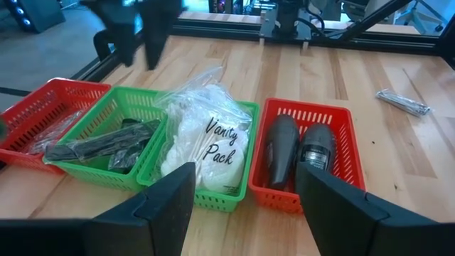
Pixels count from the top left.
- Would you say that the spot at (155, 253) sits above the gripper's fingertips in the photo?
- No.
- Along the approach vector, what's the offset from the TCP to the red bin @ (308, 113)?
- About 21.7 cm along the axis.
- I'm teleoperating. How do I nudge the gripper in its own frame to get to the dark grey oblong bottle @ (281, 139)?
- Go 5.6 cm right, 5.5 cm down and 17.5 cm forward.
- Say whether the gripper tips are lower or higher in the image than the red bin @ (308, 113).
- The gripper tips are lower in the image.
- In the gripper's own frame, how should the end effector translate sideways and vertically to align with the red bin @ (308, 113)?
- The sideways and vertical offset from the gripper's axis to the red bin @ (308, 113) is 10.1 cm right and 3.3 cm down.
